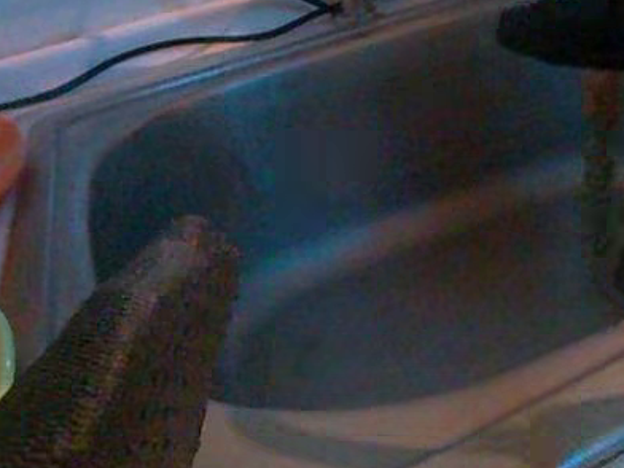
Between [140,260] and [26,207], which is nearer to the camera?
[140,260]

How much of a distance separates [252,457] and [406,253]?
0.37 m

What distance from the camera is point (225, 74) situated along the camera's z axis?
46.2 centimetres

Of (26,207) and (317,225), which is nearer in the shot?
(26,207)

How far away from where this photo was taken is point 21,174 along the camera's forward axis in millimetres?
368

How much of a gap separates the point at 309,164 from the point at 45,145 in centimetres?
17.8

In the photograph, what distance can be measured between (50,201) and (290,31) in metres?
0.27

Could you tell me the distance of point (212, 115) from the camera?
1.471ft

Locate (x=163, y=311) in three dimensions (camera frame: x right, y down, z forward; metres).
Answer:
(-0.017, 0.009, 0.078)

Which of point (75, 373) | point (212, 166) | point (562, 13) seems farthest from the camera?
point (212, 166)

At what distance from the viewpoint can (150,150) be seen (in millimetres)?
416

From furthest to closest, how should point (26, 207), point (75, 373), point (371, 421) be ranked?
point (26, 207)
point (371, 421)
point (75, 373)

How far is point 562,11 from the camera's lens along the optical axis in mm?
233

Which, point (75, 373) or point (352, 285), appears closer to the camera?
point (75, 373)

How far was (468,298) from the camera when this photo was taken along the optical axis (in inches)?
18.18

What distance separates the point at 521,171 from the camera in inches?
21.18

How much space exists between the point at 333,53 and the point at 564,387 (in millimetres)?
370

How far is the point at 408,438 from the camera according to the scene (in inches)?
5.74

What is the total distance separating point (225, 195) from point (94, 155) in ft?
0.33

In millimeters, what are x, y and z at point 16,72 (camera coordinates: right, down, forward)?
(-213, -118, 486)

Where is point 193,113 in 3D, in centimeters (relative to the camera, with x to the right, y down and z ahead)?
(-7.9, -8.1, 44.0)

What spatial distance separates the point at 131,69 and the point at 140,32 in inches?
1.15

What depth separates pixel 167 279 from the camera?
8.2cm
